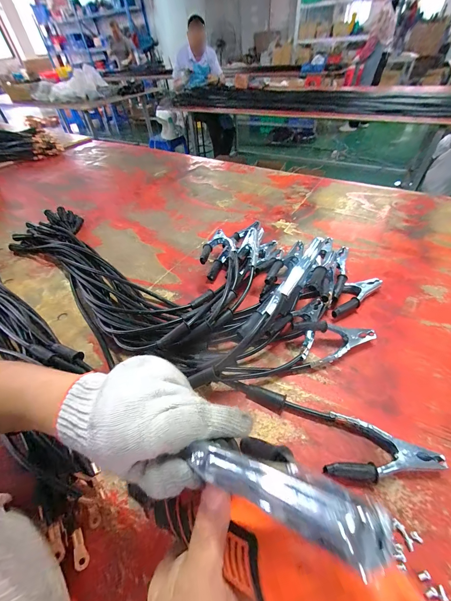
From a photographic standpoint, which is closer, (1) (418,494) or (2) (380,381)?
(1) (418,494)

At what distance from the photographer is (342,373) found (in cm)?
41.8

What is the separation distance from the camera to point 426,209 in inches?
30.70

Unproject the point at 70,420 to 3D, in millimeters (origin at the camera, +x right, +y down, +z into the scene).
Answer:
(-121, 95, 193)

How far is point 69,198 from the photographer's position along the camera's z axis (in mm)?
1038

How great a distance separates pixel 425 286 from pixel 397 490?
0.427 m

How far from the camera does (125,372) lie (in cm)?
19.9

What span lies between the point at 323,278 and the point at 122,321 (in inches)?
15.95

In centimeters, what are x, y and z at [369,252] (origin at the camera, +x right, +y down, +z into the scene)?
(37.6, -12.4, 63.8)

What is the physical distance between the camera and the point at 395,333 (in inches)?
18.48

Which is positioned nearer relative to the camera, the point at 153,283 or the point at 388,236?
the point at 153,283

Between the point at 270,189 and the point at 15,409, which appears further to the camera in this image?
the point at 270,189

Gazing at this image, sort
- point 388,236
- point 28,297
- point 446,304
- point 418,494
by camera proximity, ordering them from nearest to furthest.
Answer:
point 418,494 → point 446,304 → point 28,297 → point 388,236

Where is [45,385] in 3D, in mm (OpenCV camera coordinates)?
(-171, 81, 233)

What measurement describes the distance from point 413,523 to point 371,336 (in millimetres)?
251

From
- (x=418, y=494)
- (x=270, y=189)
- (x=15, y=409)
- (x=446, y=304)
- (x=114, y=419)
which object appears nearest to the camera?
(x=114, y=419)

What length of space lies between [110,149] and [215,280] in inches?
52.55

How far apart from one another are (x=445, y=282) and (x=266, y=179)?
2.390 ft

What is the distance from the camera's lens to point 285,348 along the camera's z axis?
45.6 cm

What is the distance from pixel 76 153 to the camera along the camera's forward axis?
4.706 feet

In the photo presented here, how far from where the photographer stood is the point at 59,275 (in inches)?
25.85

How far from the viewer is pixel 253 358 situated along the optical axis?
445 mm

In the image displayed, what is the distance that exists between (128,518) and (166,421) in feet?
0.816
